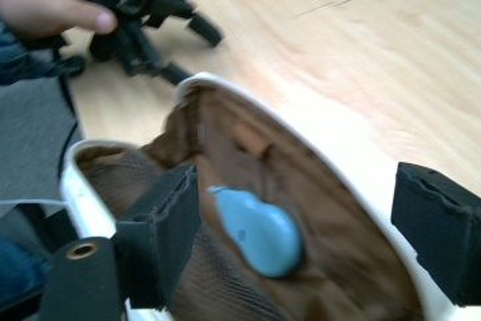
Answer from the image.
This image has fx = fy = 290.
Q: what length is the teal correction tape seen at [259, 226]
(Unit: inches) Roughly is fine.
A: Approx. 3 inches
